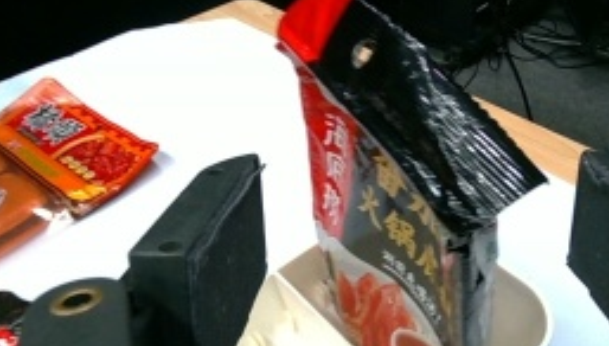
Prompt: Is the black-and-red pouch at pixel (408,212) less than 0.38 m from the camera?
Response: Yes.

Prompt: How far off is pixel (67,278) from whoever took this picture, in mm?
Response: Maybe 387 mm.

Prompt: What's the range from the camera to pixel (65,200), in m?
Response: 0.428 m.

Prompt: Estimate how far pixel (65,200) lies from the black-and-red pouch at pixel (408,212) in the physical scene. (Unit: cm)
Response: Looks like 32.4 cm.

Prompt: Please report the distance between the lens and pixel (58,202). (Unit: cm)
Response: I'd say 42.7 cm.

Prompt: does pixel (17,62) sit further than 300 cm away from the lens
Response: No.

